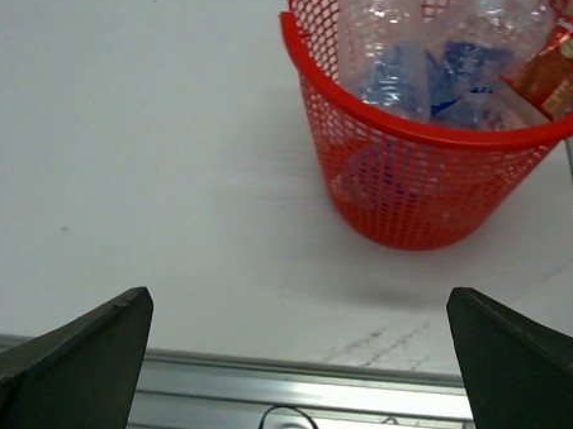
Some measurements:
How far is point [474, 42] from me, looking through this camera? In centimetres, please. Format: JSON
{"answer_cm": 37.7}
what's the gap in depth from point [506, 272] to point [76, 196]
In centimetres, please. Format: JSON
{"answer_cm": 8.7}
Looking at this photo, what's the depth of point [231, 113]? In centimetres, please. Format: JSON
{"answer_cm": 59.7}
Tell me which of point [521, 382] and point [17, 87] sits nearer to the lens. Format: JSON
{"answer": "point [521, 382]"}
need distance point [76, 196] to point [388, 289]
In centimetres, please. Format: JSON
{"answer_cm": 35.1}
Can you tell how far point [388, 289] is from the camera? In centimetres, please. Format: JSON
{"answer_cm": 47.2}
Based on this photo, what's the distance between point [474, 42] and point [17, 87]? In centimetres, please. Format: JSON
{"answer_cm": 56.2}
